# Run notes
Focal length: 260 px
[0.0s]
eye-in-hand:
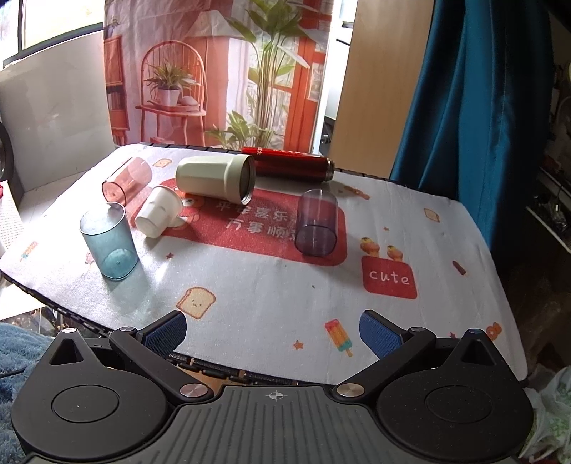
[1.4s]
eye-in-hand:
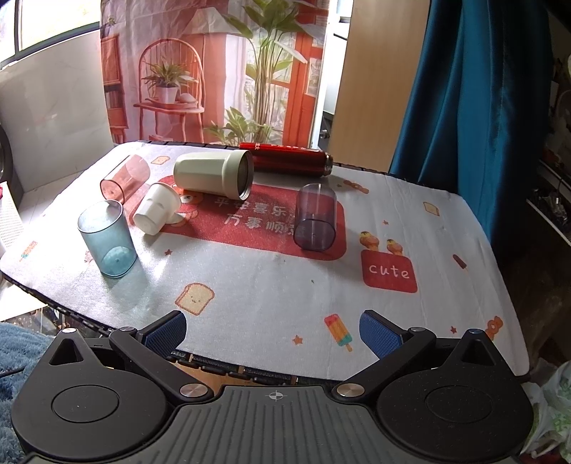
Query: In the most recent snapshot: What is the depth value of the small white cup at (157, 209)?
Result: It's roughly 38.0 cm from the lens.
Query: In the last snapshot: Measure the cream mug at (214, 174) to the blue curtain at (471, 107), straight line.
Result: 56.5 cm
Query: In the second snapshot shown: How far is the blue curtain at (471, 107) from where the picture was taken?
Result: Maybe 39.9 cm.
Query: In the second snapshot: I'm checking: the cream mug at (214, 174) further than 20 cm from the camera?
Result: yep
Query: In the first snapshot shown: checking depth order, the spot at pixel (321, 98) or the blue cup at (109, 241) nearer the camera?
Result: The blue cup at (109, 241) is nearer the lens.
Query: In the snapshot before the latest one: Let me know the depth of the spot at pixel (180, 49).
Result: It's roughly 87.0 cm from the lens.
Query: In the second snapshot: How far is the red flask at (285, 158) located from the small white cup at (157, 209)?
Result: roughly 28.3 cm
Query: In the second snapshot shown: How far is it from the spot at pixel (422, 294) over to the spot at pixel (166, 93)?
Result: Somewhere around 128.7 cm.
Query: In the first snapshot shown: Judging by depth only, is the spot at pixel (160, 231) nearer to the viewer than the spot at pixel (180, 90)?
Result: yep
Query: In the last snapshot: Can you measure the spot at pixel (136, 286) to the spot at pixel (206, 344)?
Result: 13.3 cm
